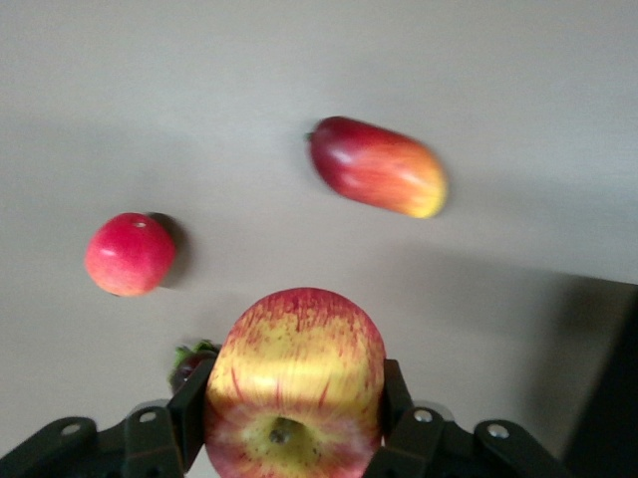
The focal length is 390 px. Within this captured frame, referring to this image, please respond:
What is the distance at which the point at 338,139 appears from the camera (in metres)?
0.303

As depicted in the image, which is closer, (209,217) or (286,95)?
(286,95)

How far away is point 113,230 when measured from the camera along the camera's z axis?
348 millimetres

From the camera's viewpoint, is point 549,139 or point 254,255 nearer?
point 549,139

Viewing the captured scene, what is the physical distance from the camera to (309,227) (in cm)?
37.4

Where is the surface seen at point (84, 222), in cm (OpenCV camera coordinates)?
(-25.8, -2.3, 41.6)

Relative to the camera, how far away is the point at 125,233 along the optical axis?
34.7 cm

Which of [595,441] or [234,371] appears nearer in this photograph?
[234,371]

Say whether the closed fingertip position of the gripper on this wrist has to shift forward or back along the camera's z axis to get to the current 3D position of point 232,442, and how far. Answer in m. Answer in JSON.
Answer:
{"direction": "back", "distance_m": 0.039}

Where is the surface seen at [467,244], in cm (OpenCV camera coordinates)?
(13.2, 0.1, 35.3)

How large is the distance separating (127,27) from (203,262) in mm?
238

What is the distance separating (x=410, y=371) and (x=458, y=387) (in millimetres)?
49

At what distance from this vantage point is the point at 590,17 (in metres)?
0.303

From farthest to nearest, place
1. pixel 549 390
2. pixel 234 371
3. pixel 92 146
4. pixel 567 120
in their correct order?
pixel 92 146, pixel 549 390, pixel 567 120, pixel 234 371

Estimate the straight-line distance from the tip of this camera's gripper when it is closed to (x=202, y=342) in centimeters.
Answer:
28.4

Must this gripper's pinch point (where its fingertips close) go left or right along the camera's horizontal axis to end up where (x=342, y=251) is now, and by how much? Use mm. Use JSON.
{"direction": "right", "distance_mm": 30}

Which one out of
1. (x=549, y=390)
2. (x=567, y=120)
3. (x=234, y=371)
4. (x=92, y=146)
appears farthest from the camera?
(x=92, y=146)

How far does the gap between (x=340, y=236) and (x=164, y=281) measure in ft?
0.646

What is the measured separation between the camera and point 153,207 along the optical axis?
39.8cm

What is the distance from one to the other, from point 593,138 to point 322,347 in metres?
0.320

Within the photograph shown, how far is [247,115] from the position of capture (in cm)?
36.2

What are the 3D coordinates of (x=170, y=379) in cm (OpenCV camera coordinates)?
(-15.4, 13.9, 39.2)

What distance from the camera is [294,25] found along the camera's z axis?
341mm

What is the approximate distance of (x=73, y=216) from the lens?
1.368ft

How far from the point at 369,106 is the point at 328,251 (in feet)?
0.456

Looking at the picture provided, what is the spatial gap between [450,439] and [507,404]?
12.81 inches

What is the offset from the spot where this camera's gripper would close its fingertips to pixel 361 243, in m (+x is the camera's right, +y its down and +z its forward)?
(0.048, -0.062, 0.205)
